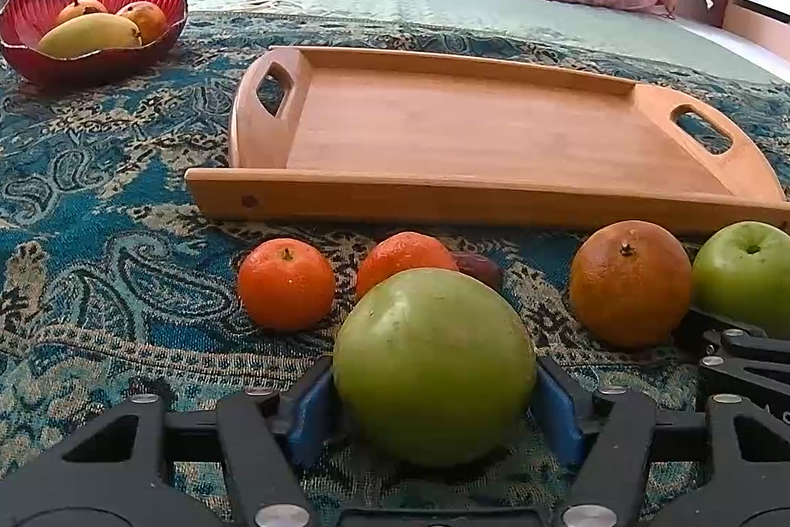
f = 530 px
At what distance from the camera does the empty wooden tray appear (centimeters)? Answer in a sentence.
=> The distance between the lens and the empty wooden tray is 34.8 cm.
At what distance from the camera does the round green fruit appear (centimeters)? Answer in a sentence.
=> The distance between the lens and the round green fruit is 12.0 cm.
At what distance from the camera does the red bowl appear (centimeters)? Answer in a sentence.
=> The distance between the lens and the red bowl is 37.7 cm.
How wide do my fingers need to spread to hold the round green fruit (centimeters)? Answer in a sentence.
=> Edge to edge, the round green fruit spans 5.4 cm.
For the log: distance between the round green fruit at (x=435, y=366) and the empty wooden tray at (x=477, y=134) (centimeters)? Answer in a sentence.
=> The round green fruit and the empty wooden tray sit about 25.0 cm from each other.
